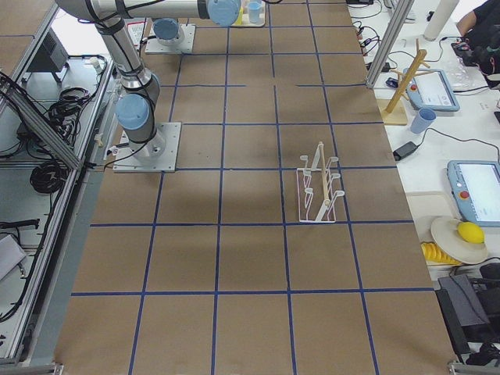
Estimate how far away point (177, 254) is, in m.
1.008
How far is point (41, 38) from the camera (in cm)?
161.1
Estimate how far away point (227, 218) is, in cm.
107.6
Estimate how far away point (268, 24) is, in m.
1.676
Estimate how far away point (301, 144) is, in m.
1.240
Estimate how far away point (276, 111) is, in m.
1.339
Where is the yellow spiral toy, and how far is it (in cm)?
(431, 252), 104.2 cm
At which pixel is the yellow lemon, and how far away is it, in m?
(470, 231), 1.042 m
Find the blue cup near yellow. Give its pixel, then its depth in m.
(254, 15), 1.631 m
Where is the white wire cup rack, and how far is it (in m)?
(317, 195), 1.115 m
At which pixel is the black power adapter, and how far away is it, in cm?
(410, 147), 130.4 cm
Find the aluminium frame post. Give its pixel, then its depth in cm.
(401, 16), 110.0 cm
